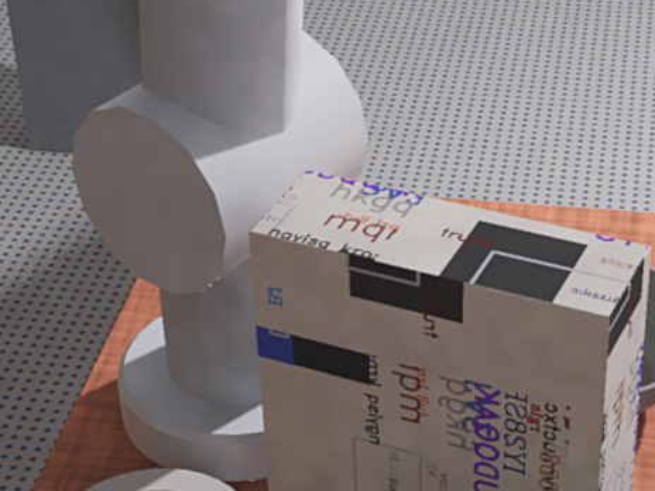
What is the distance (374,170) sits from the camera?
2669mm

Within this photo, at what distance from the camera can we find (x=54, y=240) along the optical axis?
2.540 m

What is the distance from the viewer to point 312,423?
0.865m

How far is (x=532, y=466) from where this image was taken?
2.671 ft

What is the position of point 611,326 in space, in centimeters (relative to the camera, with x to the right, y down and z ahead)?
(12.4, 3.5, 75.5)

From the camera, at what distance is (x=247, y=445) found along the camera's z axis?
97.5 cm

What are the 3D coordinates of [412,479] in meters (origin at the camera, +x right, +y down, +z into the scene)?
(0.042, 0.115, 0.854)

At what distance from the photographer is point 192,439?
978mm

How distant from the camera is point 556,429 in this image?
0.796 metres

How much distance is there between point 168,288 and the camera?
0.939m

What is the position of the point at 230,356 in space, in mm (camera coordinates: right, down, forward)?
(-54, 62, 977)

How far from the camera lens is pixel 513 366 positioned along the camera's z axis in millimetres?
787
